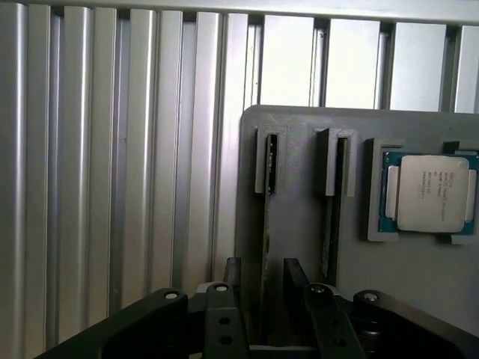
Which side of the image would the square silver processor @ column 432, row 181 move toward on its way to the grey parts holder @ column 323, row 212, the left or the right?
Answer: Left.
Robot gripper fingers open to 73 millimetres: is the square silver processor narrow enough to fit between them? (Y/N)
Answer: Y.
